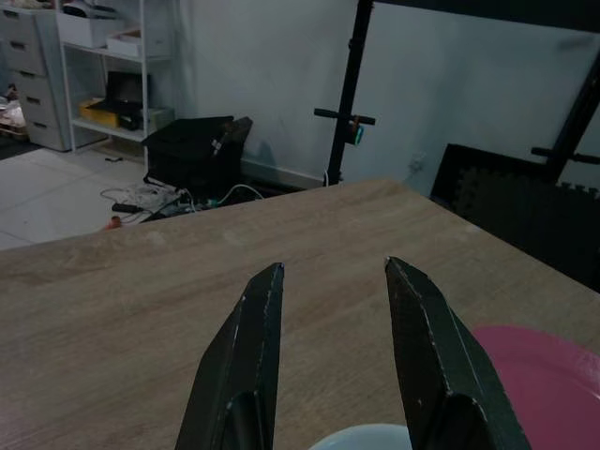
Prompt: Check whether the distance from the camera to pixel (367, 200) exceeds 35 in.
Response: no

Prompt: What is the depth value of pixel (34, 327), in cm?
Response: Approximately 34.5 cm.

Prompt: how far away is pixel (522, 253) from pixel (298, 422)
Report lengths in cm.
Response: Somewhere around 44.4 cm.

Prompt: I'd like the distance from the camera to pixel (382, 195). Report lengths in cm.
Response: Estimated at 68.3 cm.

